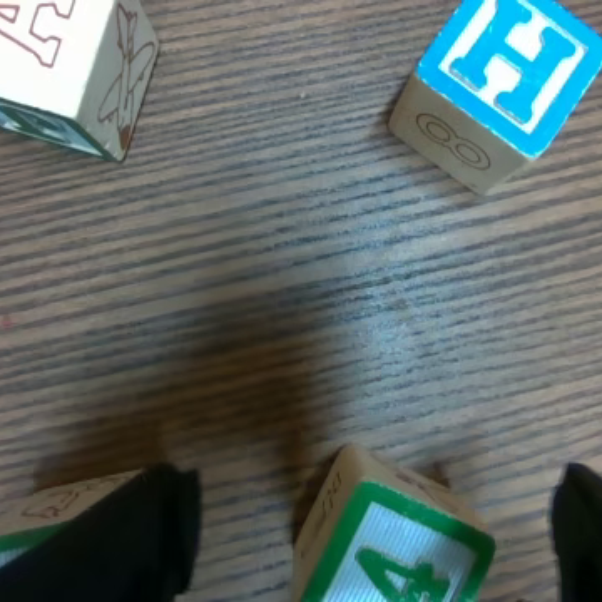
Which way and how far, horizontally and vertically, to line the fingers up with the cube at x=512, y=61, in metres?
Right: 0.032 meters / up: 0.068 meters
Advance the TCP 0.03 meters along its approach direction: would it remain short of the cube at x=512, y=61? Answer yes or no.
Yes
